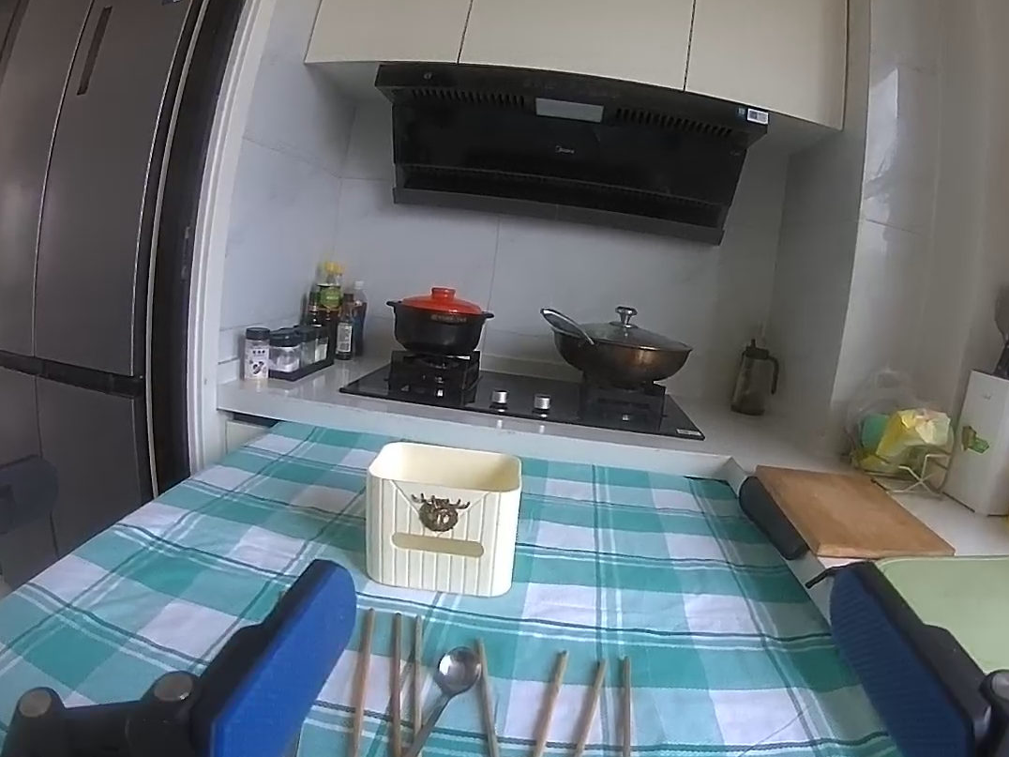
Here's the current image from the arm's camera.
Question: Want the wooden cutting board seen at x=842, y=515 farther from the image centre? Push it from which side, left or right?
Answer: left

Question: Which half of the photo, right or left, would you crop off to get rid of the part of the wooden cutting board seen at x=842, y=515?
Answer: right

